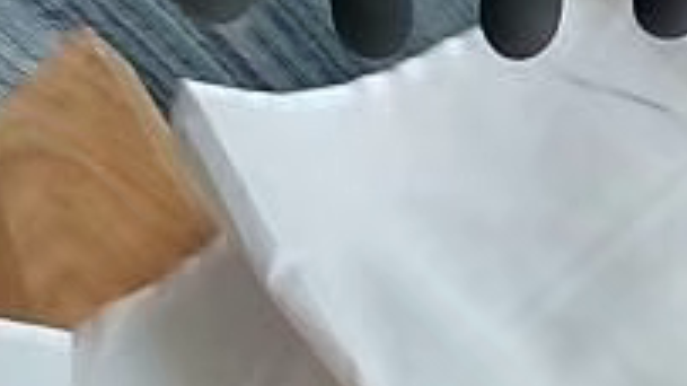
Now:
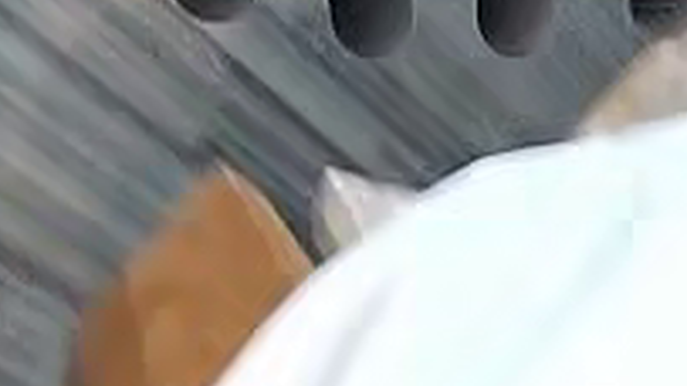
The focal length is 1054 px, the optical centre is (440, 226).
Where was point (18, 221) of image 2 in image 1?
out of view
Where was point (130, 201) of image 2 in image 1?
out of view
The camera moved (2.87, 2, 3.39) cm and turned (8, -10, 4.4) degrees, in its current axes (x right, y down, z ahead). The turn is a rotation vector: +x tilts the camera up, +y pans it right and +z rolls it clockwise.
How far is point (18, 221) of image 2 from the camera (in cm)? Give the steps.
In image 1: out of view, so can't triangulate
Depth by eye ≈ 62.6 cm
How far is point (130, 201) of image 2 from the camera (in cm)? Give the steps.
In image 1: out of view, so can't triangulate
Depth by eye ≈ 64.8 cm
